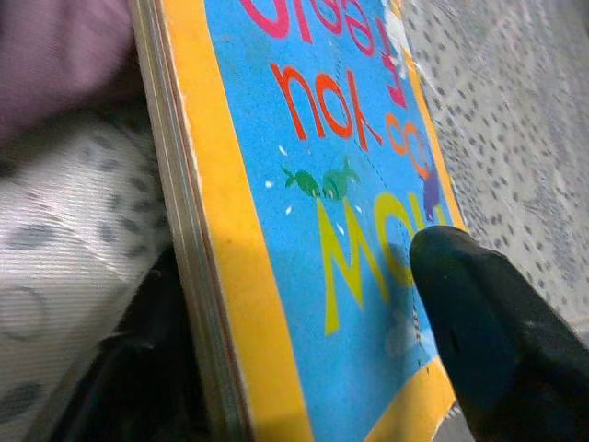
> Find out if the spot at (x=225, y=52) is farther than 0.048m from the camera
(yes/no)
yes
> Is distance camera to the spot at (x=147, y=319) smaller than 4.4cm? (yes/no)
no
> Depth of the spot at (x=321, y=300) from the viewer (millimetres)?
around 81mm
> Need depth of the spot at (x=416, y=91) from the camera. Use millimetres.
around 173mm
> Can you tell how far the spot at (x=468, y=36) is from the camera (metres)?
around 0.255m
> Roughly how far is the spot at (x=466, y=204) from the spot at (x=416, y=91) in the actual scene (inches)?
around 2.6in
